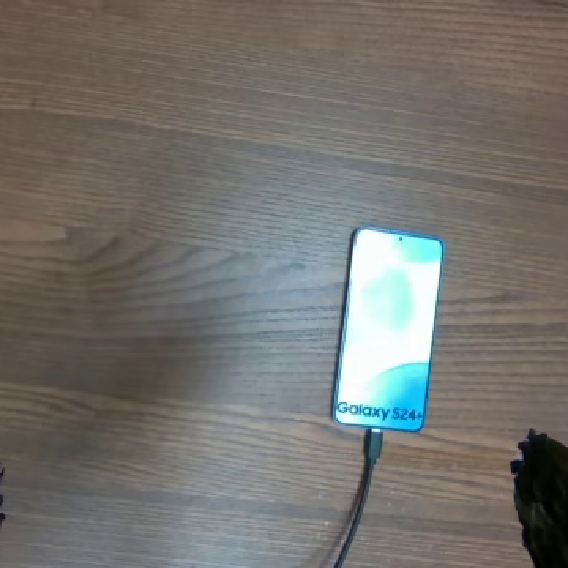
What's the camera's distance to the phone at pixel (395, 269)? Measure in centimetres. No need to be exact. Just the number. 41
Is the phone at pixel (395, 269) rightward of where the gripper currently is? yes
